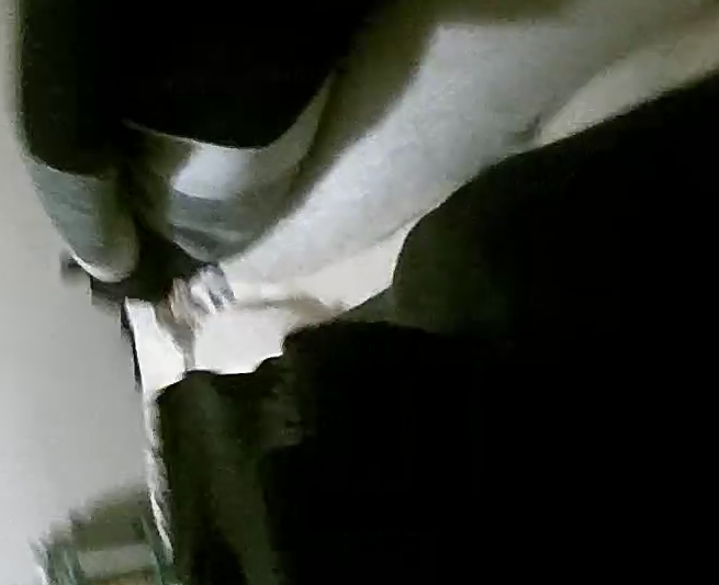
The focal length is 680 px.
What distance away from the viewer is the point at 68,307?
6.060 feet

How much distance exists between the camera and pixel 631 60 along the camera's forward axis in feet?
0.441

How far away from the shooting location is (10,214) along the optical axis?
1.830 m

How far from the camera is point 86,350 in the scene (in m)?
1.835

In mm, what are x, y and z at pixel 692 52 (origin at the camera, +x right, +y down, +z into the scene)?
(66, -52, 121)

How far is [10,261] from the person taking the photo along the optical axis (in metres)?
1.799

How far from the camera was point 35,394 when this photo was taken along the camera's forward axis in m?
1.736

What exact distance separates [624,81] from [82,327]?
1924 millimetres

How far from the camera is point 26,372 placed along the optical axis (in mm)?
1739

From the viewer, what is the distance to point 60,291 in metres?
1.849

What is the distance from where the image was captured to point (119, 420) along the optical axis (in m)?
1.820

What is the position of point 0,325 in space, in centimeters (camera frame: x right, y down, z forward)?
(-104.0, 5.9, 173.9)

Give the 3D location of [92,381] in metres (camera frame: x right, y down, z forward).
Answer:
(-0.774, 0.228, 1.820)
